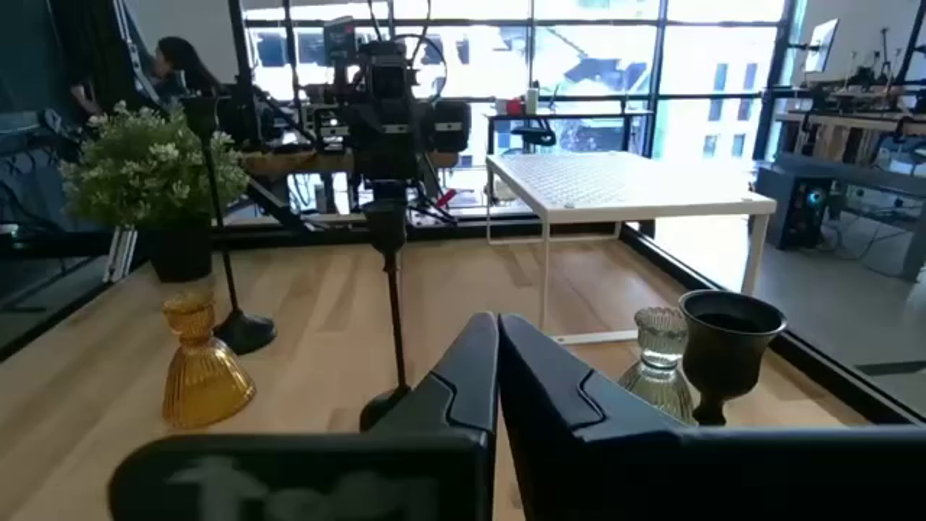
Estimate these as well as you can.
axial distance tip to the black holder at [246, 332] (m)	0.308
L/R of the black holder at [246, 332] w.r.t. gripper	left
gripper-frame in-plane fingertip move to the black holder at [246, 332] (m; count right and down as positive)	(-0.220, 0.174)
